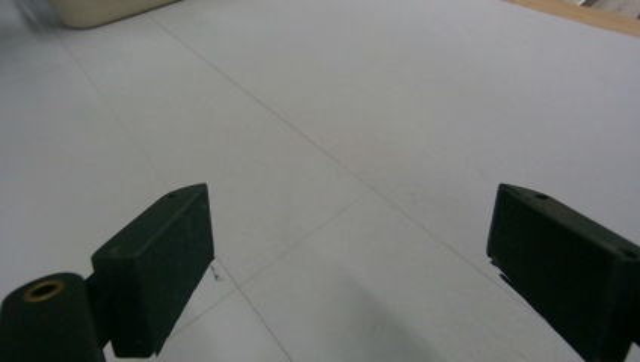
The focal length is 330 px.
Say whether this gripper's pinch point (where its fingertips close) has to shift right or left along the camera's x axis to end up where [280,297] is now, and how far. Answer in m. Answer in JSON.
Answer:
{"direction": "left", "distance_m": 0.028}

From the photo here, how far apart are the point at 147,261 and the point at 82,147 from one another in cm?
22.2

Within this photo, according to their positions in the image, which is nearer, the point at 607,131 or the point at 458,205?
the point at 458,205

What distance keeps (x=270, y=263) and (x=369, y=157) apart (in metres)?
0.093

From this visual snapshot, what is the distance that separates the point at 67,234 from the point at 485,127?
27.1cm

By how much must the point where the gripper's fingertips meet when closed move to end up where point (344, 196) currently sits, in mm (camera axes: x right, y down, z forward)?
(6, 3, 81)

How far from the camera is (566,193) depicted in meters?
0.188

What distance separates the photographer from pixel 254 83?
0.907ft

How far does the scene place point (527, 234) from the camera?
0.081 metres

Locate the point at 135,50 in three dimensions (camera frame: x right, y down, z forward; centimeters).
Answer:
(-18.3, -12.9, 32.4)

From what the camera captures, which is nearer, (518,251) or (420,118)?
(518,251)

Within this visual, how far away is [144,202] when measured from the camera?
19.8 centimetres

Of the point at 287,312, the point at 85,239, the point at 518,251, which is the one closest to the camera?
the point at 518,251

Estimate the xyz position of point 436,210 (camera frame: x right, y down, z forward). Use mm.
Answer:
(66, 17, 184)

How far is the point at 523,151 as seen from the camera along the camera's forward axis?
0.692 feet

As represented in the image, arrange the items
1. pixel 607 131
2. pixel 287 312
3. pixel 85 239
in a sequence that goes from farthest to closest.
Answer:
1. pixel 607 131
2. pixel 85 239
3. pixel 287 312

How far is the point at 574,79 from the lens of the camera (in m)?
0.259

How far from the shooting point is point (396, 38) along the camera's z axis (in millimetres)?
318

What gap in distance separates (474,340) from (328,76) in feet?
0.715

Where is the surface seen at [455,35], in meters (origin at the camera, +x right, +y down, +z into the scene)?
(0.131, -0.140, 0.315)

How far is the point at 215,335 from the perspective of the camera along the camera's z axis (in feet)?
0.479

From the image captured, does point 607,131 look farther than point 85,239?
Yes

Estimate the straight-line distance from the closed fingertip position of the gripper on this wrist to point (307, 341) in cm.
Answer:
7.2

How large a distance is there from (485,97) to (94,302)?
267 millimetres

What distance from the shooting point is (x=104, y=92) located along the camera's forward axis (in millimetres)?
278

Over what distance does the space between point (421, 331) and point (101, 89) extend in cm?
30.7

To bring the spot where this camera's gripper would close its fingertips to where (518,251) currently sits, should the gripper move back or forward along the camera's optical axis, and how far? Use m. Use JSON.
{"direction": "back", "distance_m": 0.028}
